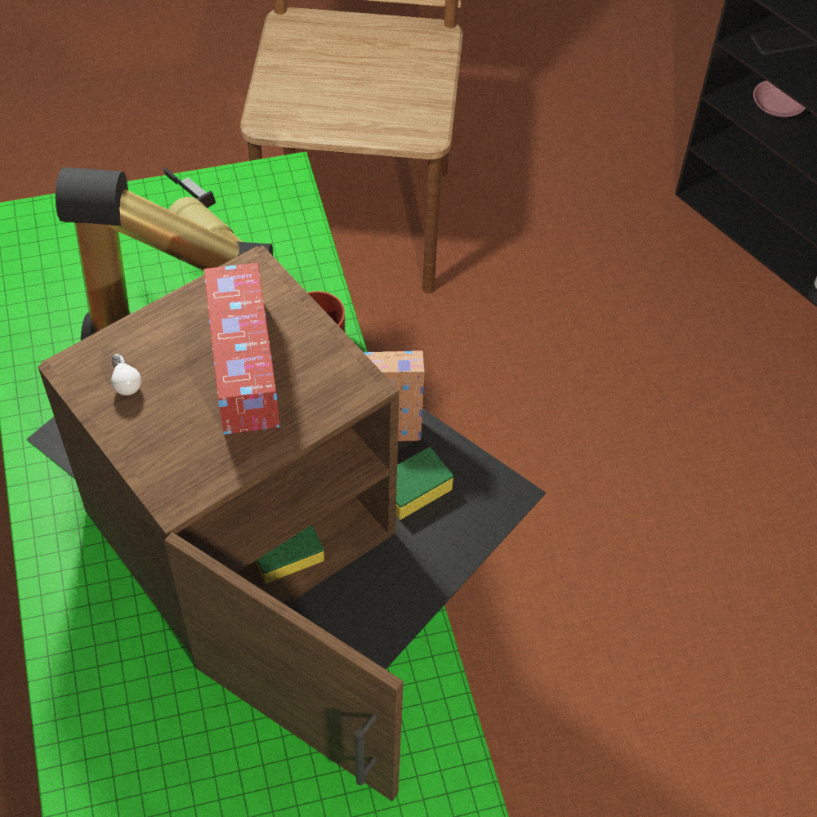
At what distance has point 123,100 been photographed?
3.539 meters

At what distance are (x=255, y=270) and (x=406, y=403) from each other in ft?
1.281

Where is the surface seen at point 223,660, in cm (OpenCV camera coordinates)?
(-24.2, 33.0, 179.2)

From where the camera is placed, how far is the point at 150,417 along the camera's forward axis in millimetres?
1700

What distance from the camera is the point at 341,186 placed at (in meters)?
3.378

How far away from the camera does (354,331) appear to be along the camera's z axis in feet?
7.369

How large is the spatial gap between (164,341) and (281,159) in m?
0.794

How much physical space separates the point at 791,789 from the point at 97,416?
5.021ft

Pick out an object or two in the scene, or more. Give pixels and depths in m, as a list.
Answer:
- sponge (421, 482): 2.030 m

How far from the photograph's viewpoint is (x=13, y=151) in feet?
11.231

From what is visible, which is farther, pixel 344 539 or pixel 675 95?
pixel 675 95

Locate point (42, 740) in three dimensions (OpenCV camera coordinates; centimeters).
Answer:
(-49.0, 44.4, 183.3)

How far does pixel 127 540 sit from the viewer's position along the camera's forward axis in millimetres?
1858

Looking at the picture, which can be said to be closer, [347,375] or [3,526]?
[347,375]

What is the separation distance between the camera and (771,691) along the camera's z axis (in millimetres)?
2631

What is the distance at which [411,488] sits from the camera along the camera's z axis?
6.637ft

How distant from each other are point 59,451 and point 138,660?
0.379 m
